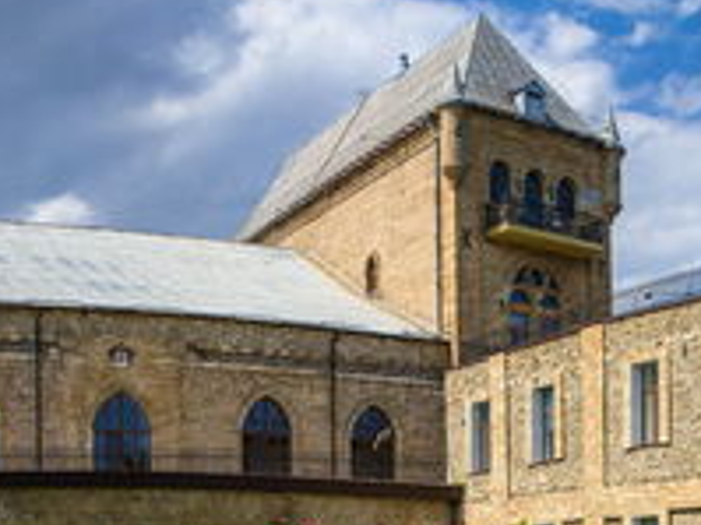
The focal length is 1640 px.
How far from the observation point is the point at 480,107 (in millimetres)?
43557

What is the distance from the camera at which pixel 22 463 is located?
1441 inches

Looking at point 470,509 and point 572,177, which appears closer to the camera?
point 470,509

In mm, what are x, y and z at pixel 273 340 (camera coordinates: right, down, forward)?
(-1871, 1867, 39704)

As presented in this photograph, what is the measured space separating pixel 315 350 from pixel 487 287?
558 centimetres

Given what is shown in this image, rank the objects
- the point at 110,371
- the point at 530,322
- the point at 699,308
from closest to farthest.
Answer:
the point at 699,308
the point at 110,371
the point at 530,322

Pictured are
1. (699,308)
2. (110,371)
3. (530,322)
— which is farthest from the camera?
(530,322)

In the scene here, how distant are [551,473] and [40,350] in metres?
11.7

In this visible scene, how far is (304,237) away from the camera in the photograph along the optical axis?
50.2m

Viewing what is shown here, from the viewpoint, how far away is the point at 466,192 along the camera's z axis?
4339 cm

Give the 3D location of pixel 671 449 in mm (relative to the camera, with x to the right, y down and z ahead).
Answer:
(5886, 3478, 31389)

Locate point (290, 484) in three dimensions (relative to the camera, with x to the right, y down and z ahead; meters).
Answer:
(-1.27, 4.70, 34.81)

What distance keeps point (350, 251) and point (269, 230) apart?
5.80 metres

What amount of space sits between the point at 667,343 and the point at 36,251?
56.8 feet

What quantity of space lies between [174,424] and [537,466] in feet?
27.8

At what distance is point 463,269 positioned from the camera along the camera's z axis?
42.6 meters

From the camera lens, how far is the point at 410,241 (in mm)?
44256

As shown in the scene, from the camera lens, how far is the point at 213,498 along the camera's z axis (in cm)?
3365

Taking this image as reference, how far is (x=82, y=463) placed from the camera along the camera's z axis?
122 ft

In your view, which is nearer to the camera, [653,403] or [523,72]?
[653,403]

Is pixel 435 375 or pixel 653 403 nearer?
pixel 653 403

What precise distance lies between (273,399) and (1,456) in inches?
270

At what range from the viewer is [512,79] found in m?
46.9
